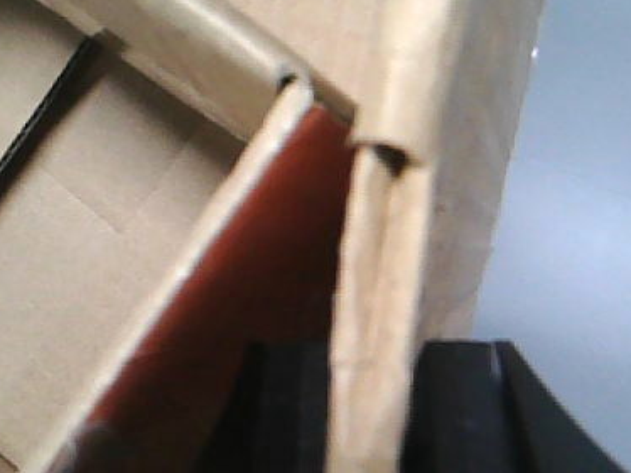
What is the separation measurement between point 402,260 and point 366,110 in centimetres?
1.8

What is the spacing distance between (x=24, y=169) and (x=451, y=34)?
0.847ft

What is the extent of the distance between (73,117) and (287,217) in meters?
0.207

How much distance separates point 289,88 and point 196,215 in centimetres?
17.1

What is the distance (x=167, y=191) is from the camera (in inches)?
11.77

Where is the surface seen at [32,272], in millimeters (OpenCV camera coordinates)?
(-102, 13, 314)

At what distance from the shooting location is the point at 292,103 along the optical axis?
0.125 metres

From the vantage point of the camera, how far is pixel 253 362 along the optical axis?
0.106 metres

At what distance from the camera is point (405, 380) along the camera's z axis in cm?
9.1

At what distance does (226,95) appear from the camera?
0.546ft

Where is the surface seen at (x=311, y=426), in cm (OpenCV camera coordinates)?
(0.0, 2.0, 9.2)

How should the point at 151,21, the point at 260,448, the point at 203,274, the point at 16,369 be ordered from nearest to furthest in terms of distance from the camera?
the point at 260,448, the point at 203,274, the point at 151,21, the point at 16,369

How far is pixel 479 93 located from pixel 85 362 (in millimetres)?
210

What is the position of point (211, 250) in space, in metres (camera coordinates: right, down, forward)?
(-0.015, 0.002, 0.120)

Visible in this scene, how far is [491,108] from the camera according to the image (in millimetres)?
151

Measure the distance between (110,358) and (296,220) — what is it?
3.5cm

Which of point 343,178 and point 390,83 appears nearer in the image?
point 390,83

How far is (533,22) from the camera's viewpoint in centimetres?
22.4

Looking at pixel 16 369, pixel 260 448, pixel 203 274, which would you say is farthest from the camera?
pixel 16 369

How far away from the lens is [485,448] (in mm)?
88

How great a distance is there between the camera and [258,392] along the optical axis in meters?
0.098

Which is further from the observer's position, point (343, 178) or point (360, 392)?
point (343, 178)

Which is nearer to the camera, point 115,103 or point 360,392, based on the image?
point 360,392
